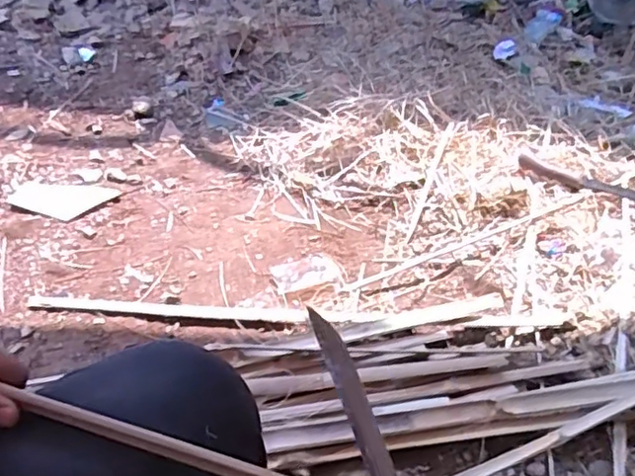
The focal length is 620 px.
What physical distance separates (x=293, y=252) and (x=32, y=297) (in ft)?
1.474

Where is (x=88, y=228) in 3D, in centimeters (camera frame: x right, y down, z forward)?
(-42.6, -1.7, 116.3)

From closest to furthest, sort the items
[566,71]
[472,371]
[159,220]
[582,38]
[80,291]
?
[472,371], [80,291], [159,220], [566,71], [582,38]

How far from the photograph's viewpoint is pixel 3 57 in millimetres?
1626

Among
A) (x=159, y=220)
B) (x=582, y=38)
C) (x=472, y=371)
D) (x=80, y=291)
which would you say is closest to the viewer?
(x=472, y=371)

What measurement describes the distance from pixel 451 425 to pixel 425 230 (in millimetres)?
459

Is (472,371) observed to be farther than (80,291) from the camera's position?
No

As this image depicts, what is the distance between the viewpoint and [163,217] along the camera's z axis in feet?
3.980

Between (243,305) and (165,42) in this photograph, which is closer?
(243,305)

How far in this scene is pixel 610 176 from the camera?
1.296 meters

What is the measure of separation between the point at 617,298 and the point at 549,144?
1.383 ft

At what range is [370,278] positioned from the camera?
1122 millimetres

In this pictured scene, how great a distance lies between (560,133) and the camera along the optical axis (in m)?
1.381

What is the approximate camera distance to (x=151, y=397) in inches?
16.99

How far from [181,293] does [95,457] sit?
67.3 cm

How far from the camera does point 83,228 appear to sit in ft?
3.803

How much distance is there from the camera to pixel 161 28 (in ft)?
5.853

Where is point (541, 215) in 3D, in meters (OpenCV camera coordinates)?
(0.447, -0.044, 1.226)

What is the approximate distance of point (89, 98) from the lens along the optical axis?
1.507 m

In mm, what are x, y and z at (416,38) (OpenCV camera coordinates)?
(285, -576, 1781)

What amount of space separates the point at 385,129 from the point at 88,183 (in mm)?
630

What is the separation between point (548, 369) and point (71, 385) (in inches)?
30.10

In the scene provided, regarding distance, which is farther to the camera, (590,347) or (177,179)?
(177,179)
